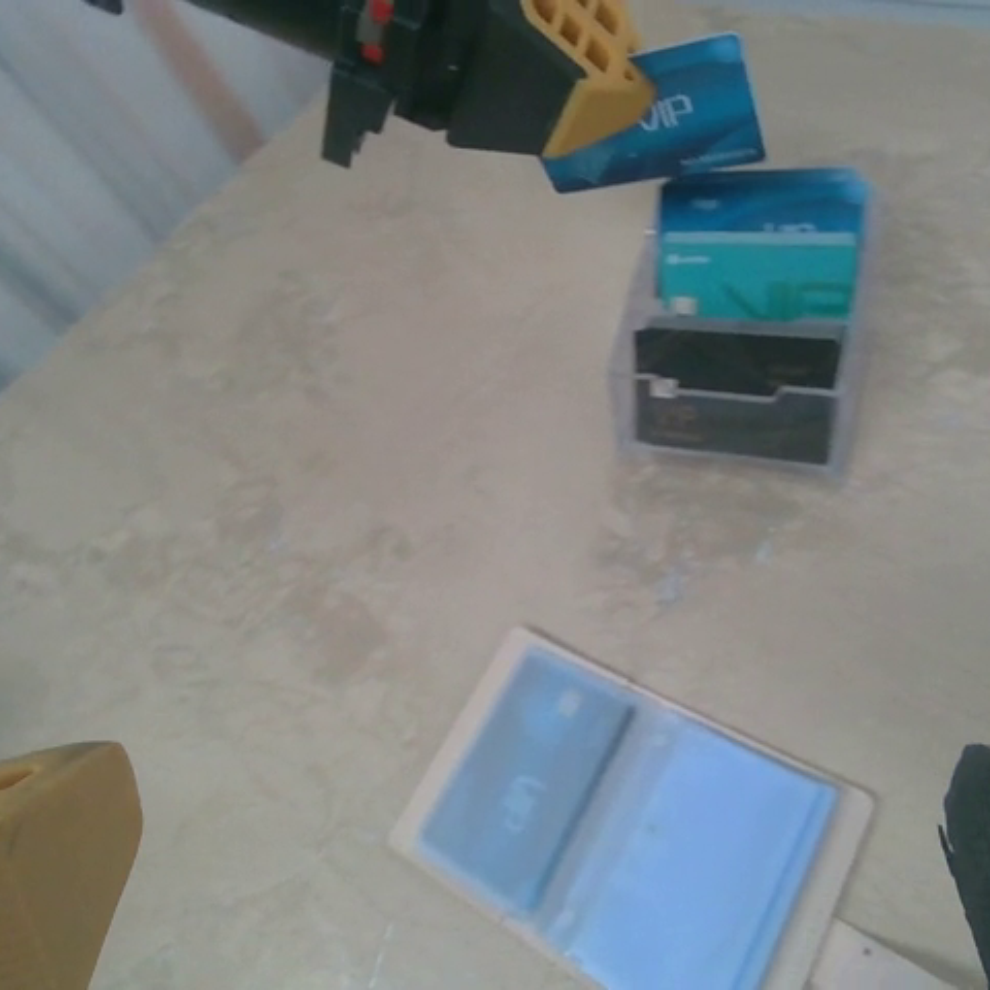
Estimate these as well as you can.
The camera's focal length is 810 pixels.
To bring the fingertips to the single card at pixel column 677, row 128, the gripper must move five centimetres to the right, six centimetres up and twenty-five centimetres forward.
